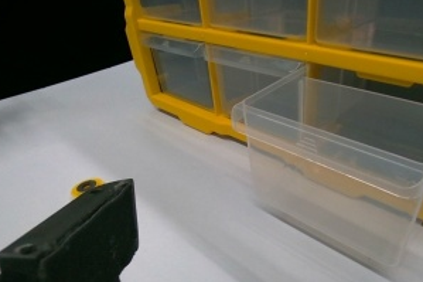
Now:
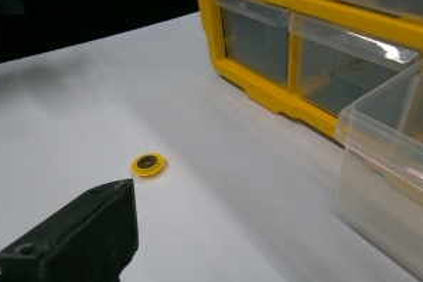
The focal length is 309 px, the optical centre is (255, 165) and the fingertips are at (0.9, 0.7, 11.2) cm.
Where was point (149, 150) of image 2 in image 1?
[88, 176]
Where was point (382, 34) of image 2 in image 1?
[273, 52]
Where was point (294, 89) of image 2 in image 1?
[221, 111]
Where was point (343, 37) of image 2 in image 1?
[246, 59]
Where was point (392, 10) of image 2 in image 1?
[277, 33]
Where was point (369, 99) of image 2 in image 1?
[260, 97]
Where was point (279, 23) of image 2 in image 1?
[196, 54]
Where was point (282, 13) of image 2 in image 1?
[198, 46]
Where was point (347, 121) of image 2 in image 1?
[241, 114]
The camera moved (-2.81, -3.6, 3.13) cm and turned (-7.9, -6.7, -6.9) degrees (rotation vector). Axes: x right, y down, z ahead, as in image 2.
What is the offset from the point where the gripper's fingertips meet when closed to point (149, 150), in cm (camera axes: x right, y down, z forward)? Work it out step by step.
Same point in image 1: (88, 176)
Lens distortion: small
Corrected for the turn = (88, 176) rotated by (7.9, 6.7, 6.9) degrees = (133, 117)
Shift in y = 117 - 150 = -33 px
Pixels from centre = 117 - 165 = -48 px
Depth = (focal length · move down - pixels from centre · move ahead) / shift = (309 · (-3.6) - (-48) · 3.13) / (-33) = (-1112.4 - (-150.24)) / (-33) = -962.16 / (-33) = 29.2 cm
Right of the camera = (x - centre x) · depth / focal length = (149 - 255) · 29.2 / 309 = -10.0 cm
Down from the camera = (y - centre y) · depth / focal length = (150 - 165) · 29.2 / 309 = -1.4 cm
Offset = (right, down, depth) - fingertips = (-10.0, -1.4, 29.2) - (0.9, 0.7, 11.2) = (-10.9, -2.1, 18.0) cm
Between the fingers? no
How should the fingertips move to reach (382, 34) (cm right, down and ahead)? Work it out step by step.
Same point in image 1: (273, 52)
Lens distortion: small
Corrected for the turn = (273, 52) rotated by (7.9, 6.7, 6.9) degrees = (329, 4)
Shift in x = 329 - 382 = -53 px
Pixels from centre = 329 - 255 = 74 px
Depth = (focal length · move right - pixels from centre · move ahead) / shift = (309 · (-2.81) - 74 · 3.13) / (-53) = (-868.29 - 231.62) / (-53) = -1099.91 / (-53) = 20.8 cm
Right of the camera = (x - centre x) · depth / focal length = (382 - 255) · 20.8 / 309 = 8.5 cm
Down from the camera = (y - centre y) · depth / focal length = (34 - 165) · 20.8 / 309 = -8.8 cm
Offset = (right, down, depth) - fingertips = (8.5, -8.8, 20.8) - (0.9, 0.7, 11.2) = (7.6, -9.5, 9.6) cm
Between the fingers? no
